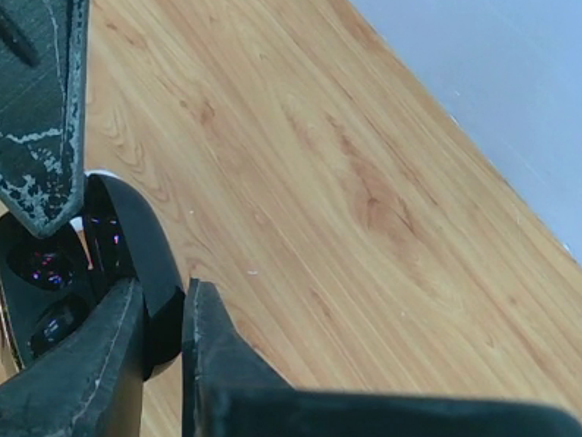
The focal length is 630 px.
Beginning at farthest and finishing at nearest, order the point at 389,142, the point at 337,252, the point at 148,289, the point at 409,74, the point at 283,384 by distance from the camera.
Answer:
1. the point at 409,74
2. the point at 389,142
3. the point at 337,252
4. the point at 148,289
5. the point at 283,384

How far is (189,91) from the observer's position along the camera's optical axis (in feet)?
1.735

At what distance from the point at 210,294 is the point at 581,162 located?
0.533 metres

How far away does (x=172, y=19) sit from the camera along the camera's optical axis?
1.846 feet

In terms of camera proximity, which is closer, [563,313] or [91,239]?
[91,239]

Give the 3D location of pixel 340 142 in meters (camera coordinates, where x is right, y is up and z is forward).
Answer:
(0.041, 0.067, 0.575)

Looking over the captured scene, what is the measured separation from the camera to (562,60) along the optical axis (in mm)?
569

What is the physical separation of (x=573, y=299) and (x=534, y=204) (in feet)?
0.306

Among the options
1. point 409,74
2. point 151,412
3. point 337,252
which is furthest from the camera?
point 409,74

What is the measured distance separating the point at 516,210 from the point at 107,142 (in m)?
0.384

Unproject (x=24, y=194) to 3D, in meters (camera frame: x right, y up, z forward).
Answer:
(-0.056, 0.005, 0.125)

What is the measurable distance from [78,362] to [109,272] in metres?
0.055

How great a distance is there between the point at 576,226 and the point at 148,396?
1.388 feet

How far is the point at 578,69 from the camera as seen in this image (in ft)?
1.844

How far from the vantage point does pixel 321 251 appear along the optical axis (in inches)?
19.97

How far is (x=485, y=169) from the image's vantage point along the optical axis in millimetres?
639

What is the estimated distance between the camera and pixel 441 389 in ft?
1.648

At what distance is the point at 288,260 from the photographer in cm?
48.9

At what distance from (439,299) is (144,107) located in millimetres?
284

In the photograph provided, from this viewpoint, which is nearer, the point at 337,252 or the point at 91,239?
the point at 91,239

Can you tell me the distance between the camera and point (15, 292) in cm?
13.9

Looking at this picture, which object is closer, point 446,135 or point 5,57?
point 5,57

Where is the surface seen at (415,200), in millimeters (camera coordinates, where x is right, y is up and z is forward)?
(106, 16, 579)
